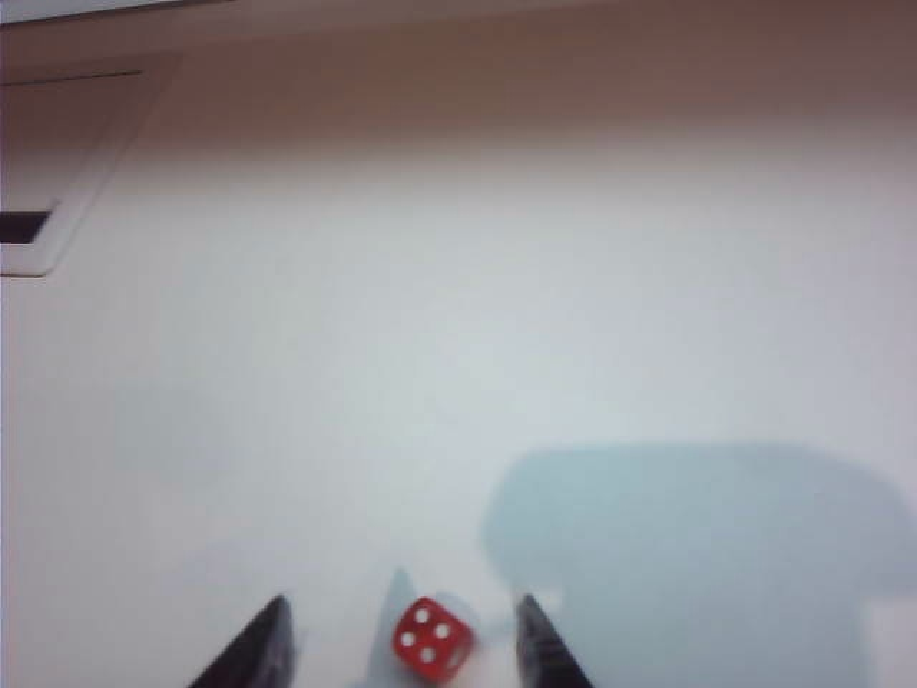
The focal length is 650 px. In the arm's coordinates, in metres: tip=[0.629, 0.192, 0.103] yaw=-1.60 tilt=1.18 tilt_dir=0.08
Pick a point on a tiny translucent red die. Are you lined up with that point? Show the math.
Tiny translucent red die: at (430, 639)
Where the gripper would land, going straight down: (470, 647)
Offset right in the image ≈ -0.008 m
Offset up in the image ≈ 0.001 m
Image right, in the arm's axes = (cos(yaw), sin(yaw)) = (cos(-1.60), sin(-1.60)) = (-0.029, -1.000)
Image up, in the arm's axes = (-sin(yaw), cos(yaw)) = (1.000, -0.029)
Move = offset right × image right + offset up × image up = -0.008 × (-0.029, -1.000) + 0.001 × (1.000, -0.029) = (0.001, 0.008) m
Goal = tip + move = (0.629, 0.192) + (0.001, 0.008) = (0.630, 0.200) m
Length of the move = √(0.001² + 0.008²) = 0.008 m
Lined up (within 0.02 m)? 0.008 < 0.02, so yes
